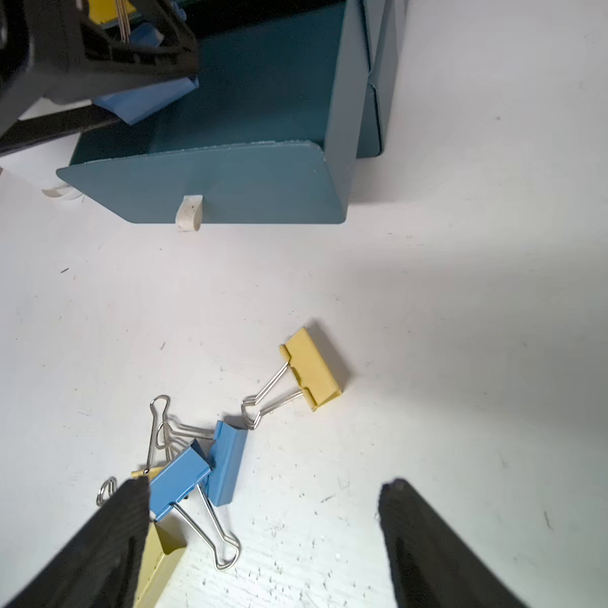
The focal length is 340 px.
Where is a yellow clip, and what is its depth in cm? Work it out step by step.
Pixel: (315, 378)
Edges: (291, 338), (327, 401)
Size in pixels = sqrt((327 - 291)**2 + (401 - 338)**2) = 73 px
Actual size ~ 5.0 cm
Depth = focal length * actual size / size in pixels = 340 * 5.0 / 73 = 23.3 cm
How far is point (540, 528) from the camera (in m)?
0.187
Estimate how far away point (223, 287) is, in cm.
32.1
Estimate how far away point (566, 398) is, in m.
0.200
